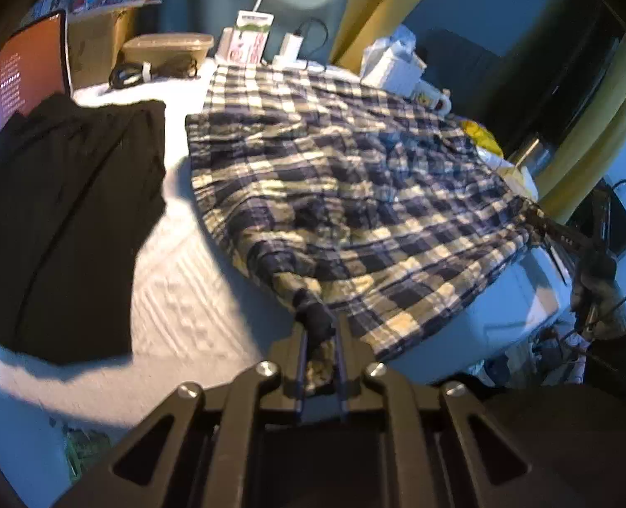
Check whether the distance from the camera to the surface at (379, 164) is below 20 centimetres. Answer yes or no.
No
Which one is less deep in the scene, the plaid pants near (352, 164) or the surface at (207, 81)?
plaid pants near (352, 164)
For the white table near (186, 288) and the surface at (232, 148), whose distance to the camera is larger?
surface at (232, 148)
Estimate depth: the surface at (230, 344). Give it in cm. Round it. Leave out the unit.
13
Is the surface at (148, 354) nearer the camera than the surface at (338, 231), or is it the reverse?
surface at (148, 354)
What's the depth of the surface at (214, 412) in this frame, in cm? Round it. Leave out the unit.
6
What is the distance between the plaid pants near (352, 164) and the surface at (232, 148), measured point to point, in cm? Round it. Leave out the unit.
11
